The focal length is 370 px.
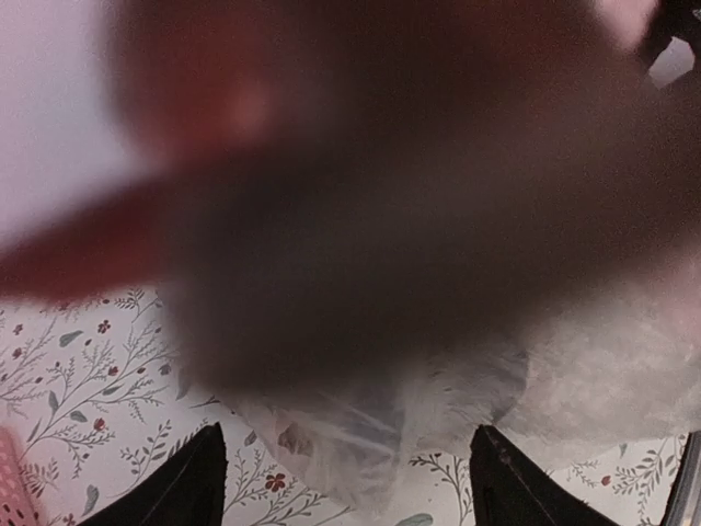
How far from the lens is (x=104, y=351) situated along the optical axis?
0.30 meters

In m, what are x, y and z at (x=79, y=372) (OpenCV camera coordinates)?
(-0.252, 0.107, 0.279)

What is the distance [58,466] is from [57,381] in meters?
0.09

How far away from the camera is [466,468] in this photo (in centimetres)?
21.4

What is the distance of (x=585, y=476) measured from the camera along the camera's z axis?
193mm

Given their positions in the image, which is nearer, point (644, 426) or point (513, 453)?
point (513, 453)

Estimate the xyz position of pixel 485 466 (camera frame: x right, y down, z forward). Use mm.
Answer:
(35, 53, 81)

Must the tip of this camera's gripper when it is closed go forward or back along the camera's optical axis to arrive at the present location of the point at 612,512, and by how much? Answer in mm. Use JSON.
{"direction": "forward", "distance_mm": 75}

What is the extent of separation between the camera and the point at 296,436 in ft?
0.79

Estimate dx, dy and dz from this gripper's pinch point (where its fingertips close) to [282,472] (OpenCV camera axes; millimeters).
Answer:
(-44, 92, 127)

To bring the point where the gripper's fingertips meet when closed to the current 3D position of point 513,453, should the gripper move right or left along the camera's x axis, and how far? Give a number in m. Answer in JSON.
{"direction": "right", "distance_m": 0.039}

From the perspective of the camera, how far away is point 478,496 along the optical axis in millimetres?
85

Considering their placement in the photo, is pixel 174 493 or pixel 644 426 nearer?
pixel 174 493

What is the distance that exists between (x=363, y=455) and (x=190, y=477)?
189 mm

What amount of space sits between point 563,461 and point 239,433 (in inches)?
9.36

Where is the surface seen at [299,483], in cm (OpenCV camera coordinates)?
(-3.1, 14.9, 21.5)

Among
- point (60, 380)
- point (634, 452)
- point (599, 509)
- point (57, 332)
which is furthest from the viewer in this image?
point (57, 332)

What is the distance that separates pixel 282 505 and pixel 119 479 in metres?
0.13

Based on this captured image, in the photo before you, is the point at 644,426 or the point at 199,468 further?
the point at 644,426

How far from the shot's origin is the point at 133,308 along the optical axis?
0.34 metres

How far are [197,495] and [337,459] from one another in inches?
6.86

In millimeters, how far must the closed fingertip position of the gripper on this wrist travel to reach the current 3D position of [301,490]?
157

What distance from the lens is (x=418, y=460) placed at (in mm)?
222

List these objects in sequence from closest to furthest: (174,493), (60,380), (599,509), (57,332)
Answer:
(174,493), (599,509), (60,380), (57,332)

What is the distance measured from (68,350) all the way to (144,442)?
148mm

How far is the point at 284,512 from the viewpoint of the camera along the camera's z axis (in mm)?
200

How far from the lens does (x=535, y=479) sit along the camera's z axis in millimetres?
63
